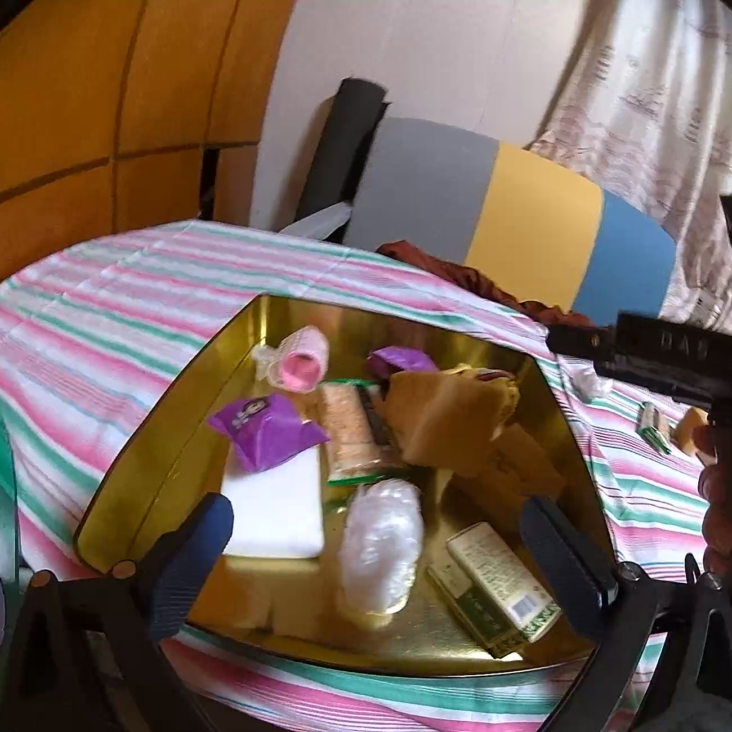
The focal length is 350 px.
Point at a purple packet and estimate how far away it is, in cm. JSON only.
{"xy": [266, 431], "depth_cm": 17.4}
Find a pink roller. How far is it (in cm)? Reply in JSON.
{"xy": [303, 366], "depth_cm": 25.5}
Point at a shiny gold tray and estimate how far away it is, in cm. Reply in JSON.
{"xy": [142, 456], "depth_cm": 15.7}
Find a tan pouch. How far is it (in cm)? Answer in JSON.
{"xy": [451, 423], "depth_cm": 19.3}
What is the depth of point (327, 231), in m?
0.790
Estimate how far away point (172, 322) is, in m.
0.320
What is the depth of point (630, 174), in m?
0.826
